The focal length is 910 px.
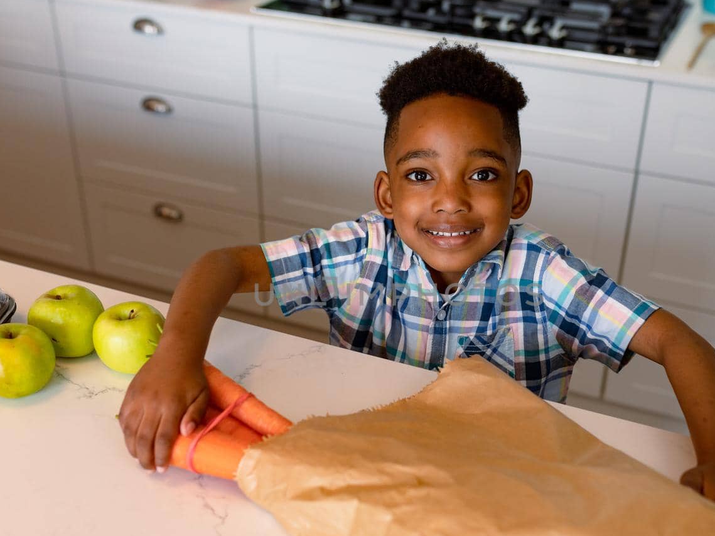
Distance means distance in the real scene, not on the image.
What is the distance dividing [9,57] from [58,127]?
0.21 meters

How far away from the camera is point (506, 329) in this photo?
1205mm

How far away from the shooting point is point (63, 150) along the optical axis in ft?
8.20

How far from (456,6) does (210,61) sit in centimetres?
59

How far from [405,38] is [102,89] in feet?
2.80

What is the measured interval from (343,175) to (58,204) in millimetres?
910

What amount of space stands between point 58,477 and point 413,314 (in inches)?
21.1

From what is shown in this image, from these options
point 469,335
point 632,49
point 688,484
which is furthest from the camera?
point 632,49

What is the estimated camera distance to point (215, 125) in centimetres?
227

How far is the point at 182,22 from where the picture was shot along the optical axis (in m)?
2.16

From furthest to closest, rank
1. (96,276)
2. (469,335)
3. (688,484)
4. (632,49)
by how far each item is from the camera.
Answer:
(96,276) → (632,49) → (469,335) → (688,484)

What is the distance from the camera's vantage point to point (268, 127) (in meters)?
2.21

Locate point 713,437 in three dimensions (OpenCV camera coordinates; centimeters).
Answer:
(35, 17, 88)

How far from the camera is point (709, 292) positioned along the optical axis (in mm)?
1948

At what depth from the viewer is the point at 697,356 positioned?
38.6 inches

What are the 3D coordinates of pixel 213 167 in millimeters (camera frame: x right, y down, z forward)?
(-364, -254, 2326)

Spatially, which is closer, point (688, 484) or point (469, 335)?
point (688, 484)

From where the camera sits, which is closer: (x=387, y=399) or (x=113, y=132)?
(x=387, y=399)

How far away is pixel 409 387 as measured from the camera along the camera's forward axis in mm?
980

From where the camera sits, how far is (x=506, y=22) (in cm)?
199

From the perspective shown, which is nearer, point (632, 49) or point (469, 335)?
point (469, 335)

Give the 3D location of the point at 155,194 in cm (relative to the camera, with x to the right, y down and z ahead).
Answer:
(-54, -19, 245)

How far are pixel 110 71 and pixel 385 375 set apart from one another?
1582mm
